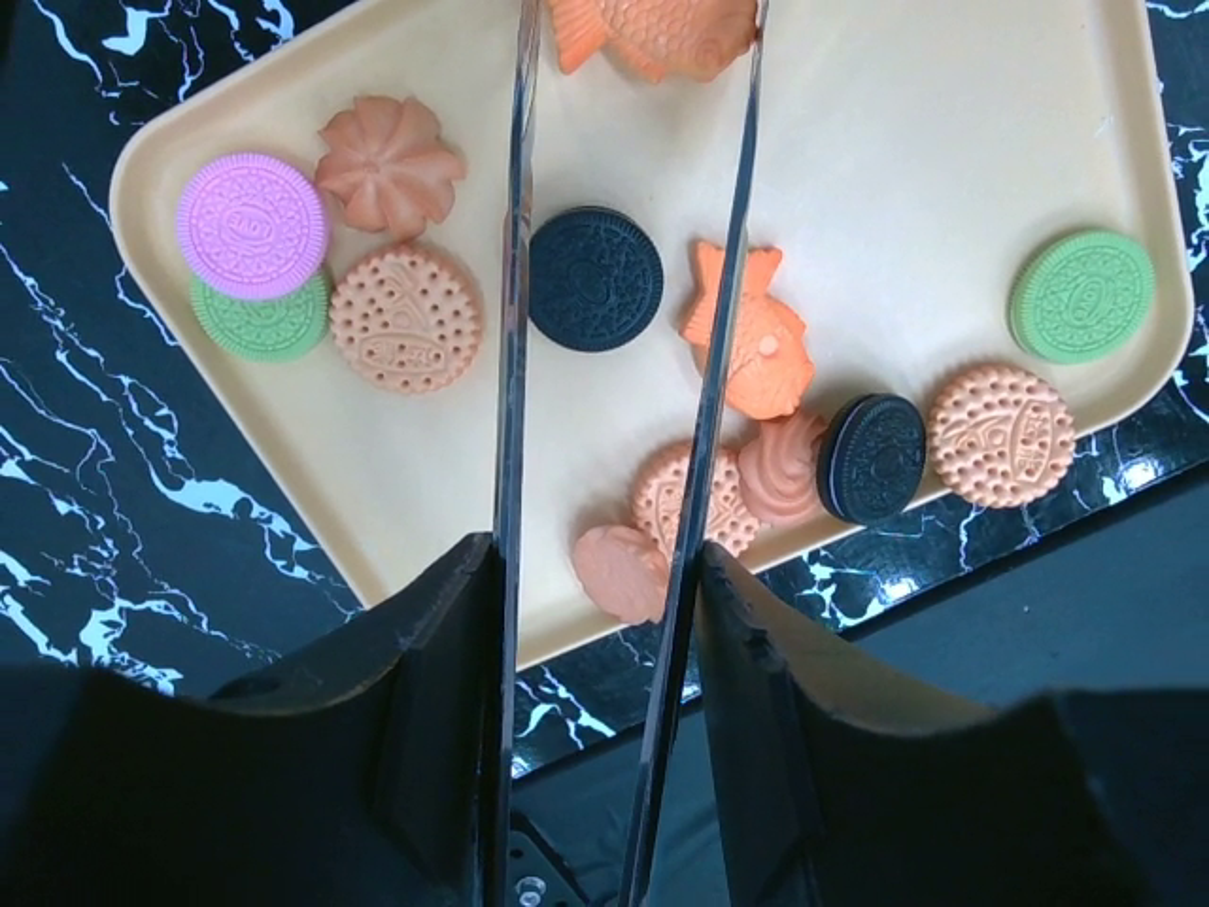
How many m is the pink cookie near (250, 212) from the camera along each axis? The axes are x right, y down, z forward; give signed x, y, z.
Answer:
(-0.109, -0.075, 0.222)
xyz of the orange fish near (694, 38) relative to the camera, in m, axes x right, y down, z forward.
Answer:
(0.024, -0.118, 0.204)
